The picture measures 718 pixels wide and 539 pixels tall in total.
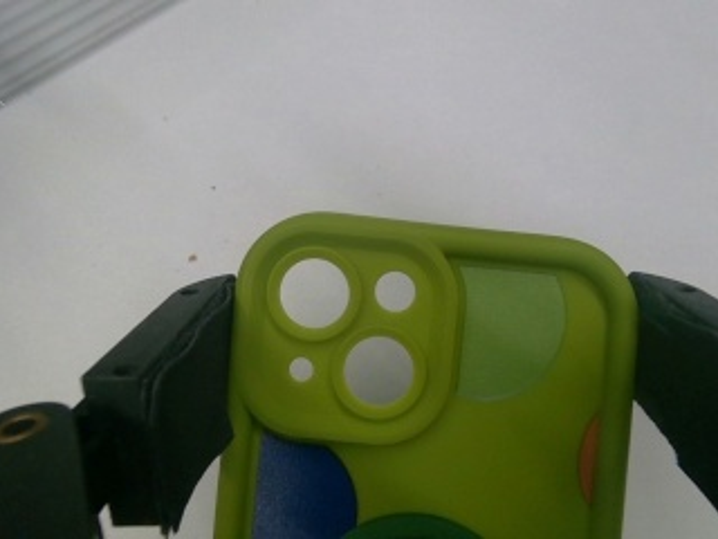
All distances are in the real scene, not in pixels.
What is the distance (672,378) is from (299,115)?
0.506 feet

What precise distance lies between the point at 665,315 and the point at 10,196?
20.5 cm

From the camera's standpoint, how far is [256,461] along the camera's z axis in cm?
8.9

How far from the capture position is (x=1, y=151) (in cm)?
18.8

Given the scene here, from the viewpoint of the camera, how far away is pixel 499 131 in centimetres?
18.1

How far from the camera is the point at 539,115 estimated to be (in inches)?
7.22

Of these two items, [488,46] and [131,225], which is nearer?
[131,225]

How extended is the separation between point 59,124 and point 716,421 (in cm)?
22.2

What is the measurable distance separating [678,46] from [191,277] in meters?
0.21

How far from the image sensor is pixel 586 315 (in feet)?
0.28

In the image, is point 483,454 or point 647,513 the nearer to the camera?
point 483,454

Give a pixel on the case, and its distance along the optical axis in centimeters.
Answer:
(505, 337), 8.7 centimeters

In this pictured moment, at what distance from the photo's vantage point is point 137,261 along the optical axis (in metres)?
0.17

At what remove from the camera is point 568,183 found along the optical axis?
0.17 meters

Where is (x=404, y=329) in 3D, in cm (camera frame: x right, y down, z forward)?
(0.8, 1.1, 8.7)

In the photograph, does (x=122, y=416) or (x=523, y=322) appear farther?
(x=523, y=322)

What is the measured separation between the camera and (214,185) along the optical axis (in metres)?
0.18

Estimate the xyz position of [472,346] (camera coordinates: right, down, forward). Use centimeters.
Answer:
(2.0, 1.4, 8.7)
